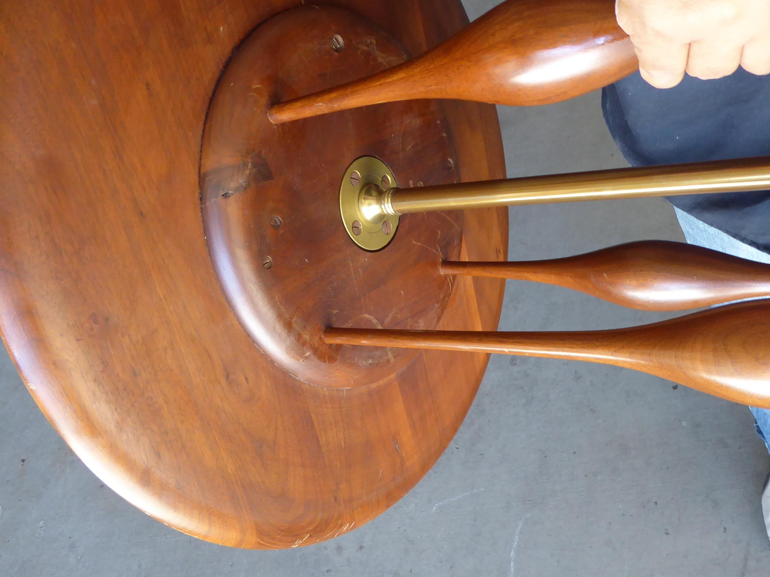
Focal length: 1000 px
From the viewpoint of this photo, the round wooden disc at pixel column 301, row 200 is 0.707 m away.
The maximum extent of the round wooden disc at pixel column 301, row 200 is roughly 0.273 m.
